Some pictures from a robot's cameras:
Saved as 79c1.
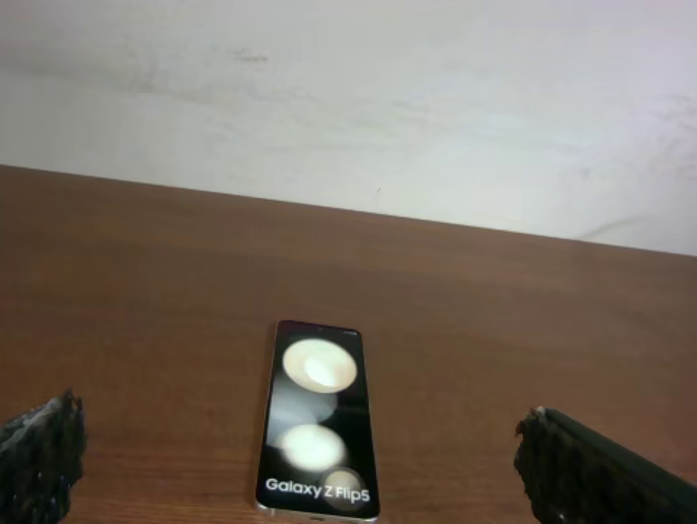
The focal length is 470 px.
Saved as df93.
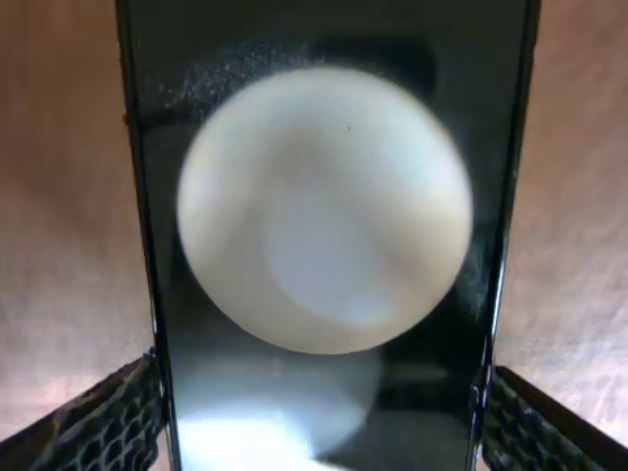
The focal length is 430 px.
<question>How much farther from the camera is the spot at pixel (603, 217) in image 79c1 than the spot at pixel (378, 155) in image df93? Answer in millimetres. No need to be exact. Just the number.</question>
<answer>603</answer>
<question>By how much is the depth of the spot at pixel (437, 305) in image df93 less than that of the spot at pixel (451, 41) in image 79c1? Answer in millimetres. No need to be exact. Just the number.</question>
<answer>455</answer>
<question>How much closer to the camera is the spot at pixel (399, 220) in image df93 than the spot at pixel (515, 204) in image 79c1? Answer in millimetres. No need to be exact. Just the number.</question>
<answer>576</answer>
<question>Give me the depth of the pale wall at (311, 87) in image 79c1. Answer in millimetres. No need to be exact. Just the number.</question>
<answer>554</answer>
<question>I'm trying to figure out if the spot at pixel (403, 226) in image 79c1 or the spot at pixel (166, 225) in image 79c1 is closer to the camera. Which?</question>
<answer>spot at pixel (166, 225) in image 79c1</answer>
